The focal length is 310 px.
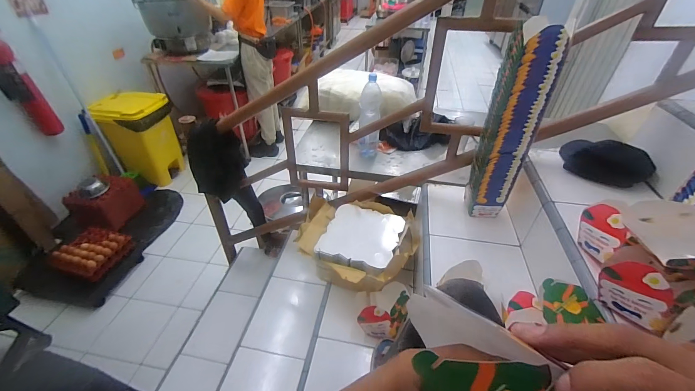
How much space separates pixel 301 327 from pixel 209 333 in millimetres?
397

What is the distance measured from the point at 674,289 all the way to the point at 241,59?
2.478m

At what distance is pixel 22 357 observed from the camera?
1375mm

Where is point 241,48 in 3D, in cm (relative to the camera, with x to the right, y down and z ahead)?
(-75.4, -105.1, 217.9)

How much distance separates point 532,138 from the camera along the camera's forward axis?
800 millimetres

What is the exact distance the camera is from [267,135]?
258.2 cm

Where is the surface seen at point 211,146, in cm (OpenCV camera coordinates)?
(-52.8, -18.9, 118.4)

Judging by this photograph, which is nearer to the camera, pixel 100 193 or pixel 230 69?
pixel 100 193

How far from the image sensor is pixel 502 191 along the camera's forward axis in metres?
0.923

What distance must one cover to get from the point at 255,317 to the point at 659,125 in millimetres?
1417

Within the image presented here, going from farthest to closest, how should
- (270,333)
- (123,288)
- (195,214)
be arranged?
1. (195,214)
2. (123,288)
3. (270,333)

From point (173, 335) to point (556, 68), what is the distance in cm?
190.7

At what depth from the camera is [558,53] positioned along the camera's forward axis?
0.672 meters

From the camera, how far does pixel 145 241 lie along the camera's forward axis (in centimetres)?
193.3

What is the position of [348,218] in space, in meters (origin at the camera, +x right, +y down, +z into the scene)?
(0.002, 0.084, 1.100)

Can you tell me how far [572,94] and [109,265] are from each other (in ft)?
9.476

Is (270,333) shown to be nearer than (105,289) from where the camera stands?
Yes

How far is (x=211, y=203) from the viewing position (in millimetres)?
1382

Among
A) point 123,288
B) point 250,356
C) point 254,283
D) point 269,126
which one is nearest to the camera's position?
point 250,356

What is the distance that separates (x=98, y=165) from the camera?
6.966 ft

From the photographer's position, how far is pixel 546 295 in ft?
1.865

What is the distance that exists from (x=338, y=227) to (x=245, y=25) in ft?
5.926

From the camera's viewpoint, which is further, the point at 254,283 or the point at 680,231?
the point at 254,283
